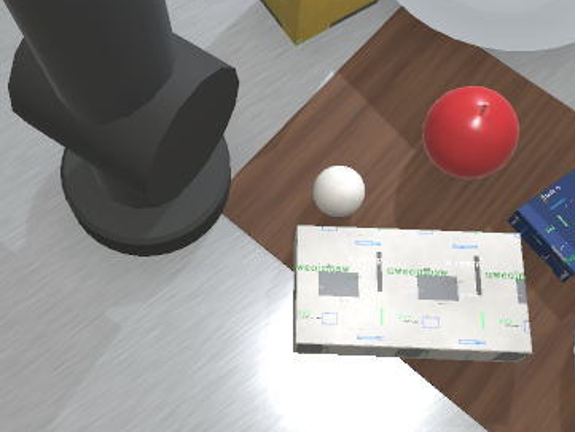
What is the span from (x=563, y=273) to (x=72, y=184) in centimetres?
40.5

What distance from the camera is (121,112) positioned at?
0.447m

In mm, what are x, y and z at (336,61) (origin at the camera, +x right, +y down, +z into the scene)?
(46, -144, 696)

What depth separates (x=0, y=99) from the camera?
661 millimetres

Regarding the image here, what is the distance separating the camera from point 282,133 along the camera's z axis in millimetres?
661

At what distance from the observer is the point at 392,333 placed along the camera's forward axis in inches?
22.00

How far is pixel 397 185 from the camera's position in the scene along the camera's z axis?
647 millimetres

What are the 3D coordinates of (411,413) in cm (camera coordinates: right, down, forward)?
(9.6, 15.3, 57.2)

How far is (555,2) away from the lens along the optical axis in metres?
0.729

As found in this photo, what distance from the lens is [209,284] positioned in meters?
0.604

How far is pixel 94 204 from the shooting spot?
1.922 ft

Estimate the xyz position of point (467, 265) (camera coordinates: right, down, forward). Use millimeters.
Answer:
(140, 39, 584)

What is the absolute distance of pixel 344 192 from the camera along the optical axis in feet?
1.957
